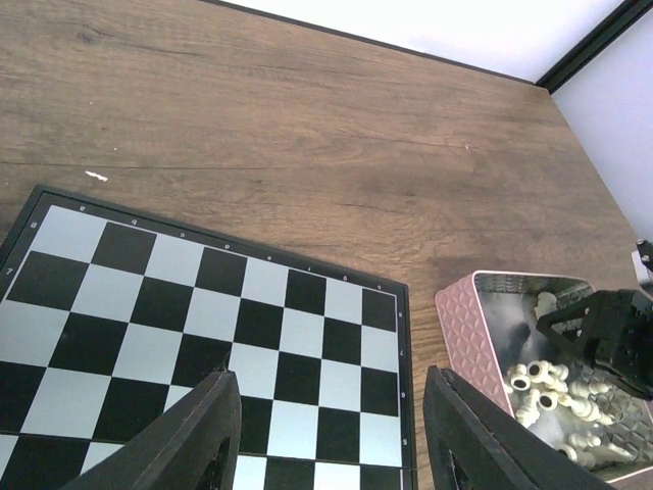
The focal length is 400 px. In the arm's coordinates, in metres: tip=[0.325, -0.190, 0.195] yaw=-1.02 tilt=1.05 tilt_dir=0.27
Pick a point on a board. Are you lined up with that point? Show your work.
Board: pixel (126, 303)
Going straight down, the gripper lands at: (206, 451)
Gap right in the picture: about -0.060 m
Gap up in the picture: about 0.079 m
Picture right, in the arm's axes = (cos(yaw), sin(yaw)) = (cos(-1.02), sin(-1.02)) = (0.523, -0.852)
Picture up, in the arm's axes = (-sin(yaw), cos(yaw)) = (0.852, 0.523)
Move = gap right * picture right + gap up * picture up = -0.060 * (0.523, -0.852) + 0.079 * (0.852, 0.523) = (0.036, 0.092) m
Goal = tip + move = (0.325, -0.190) + (0.036, 0.092) = (0.361, -0.098) m
Distance to move = sqrt(0.036^2 + 0.092^2) = 0.099 m
Lined up (within 0.02 m)? 0.099 >= 0.02, so no
